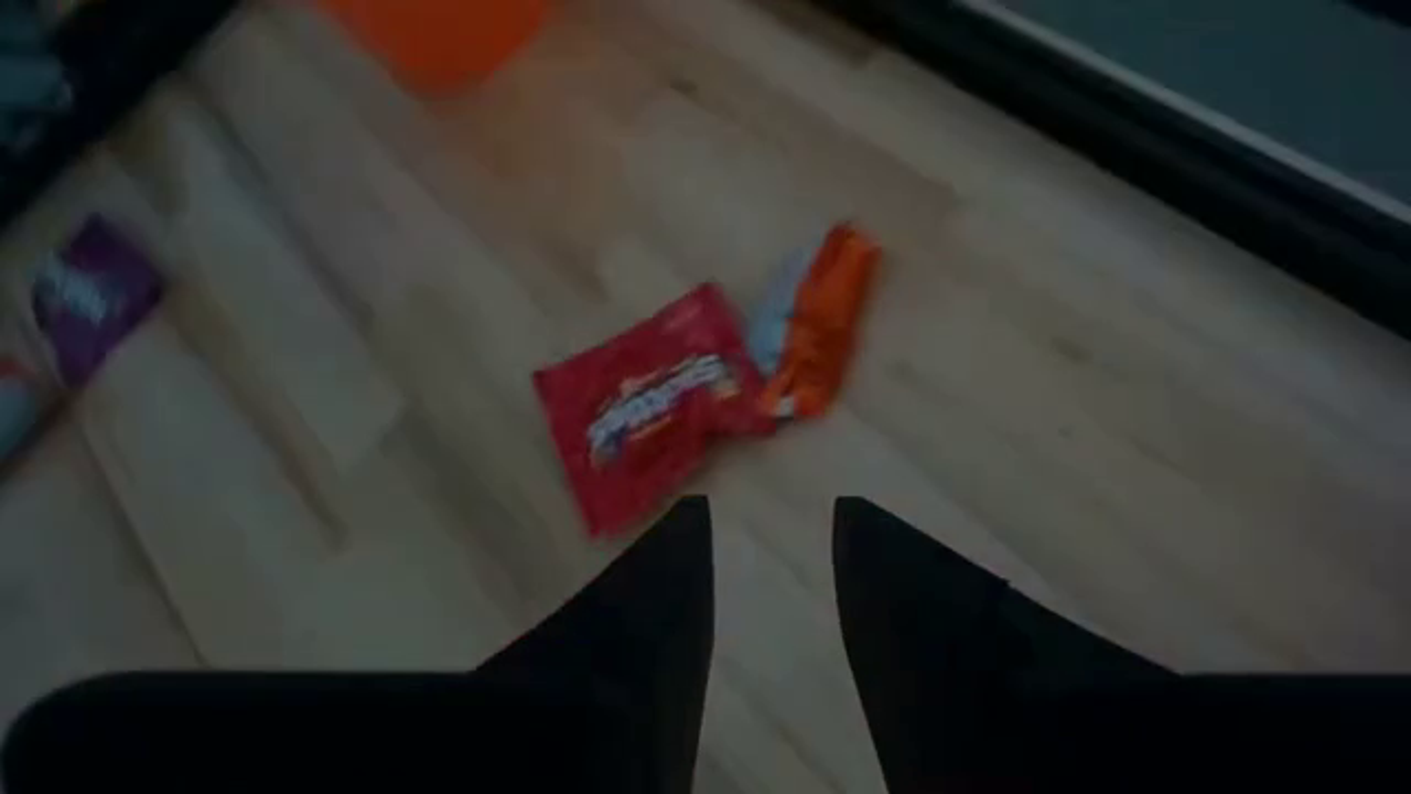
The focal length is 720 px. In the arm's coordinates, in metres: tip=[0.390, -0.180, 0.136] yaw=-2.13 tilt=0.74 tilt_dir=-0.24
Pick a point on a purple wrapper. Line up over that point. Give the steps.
Purple wrapper: at (95, 294)
Spot straight below the gripper: (862, 595)
Gap right in the image ≈ -0.383 m
Gap up in the image ≈ 0.157 m
Image right, in the arm's axes = (cos(yaw), sin(yaw)) = (cos(-2.13), sin(-2.13)) = (-0.531, -0.848)
Image up, in the arm's axes = (-sin(yaw), cos(yaw)) = (0.848, -0.531)
Move = gap right × image right + gap up × image up = -0.383 × (-0.531, -0.848) + 0.157 × (0.848, -0.531) = (0.337, 0.241) m
Goal = tip + move = (0.390, -0.180) + (0.337, 0.241) = (0.727, 0.061) m
Distance to move = √(0.337² + 0.241²) = 0.414 m
Lined up already (within 0.02 m)? 0.414 ≥ 0.02, so no
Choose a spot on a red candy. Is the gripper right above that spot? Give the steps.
Red candy: at (649, 395)
Spot straight below the gripper: (862, 595)
Gap right in the image ≈ -0.074 m
Gap up in the image ≈ 0.074 m
Image right, in the arm's axes = (cos(yaw), sin(yaw)) = (cos(-2.13), sin(-2.13)) = (-0.531, -0.848)
Image up, in the arm's axes = (-sin(yaw), cos(yaw)) = (0.848, -0.531)
Move = gap right × image right + gap up × image up = -0.074 × (-0.531, -0.848) + 0.074 × (0.848, -0.531) = (0.102, 0.023) m
Goal = tip + move = (0.390, -0.180) + (0.102, 0.023) = (0.492, -0.157) m
Distance to move = √(0.102² + 0.023²) = 0.105 m
Lined up (within 0.02 m)? 0.105 ≥ 0.02, so no
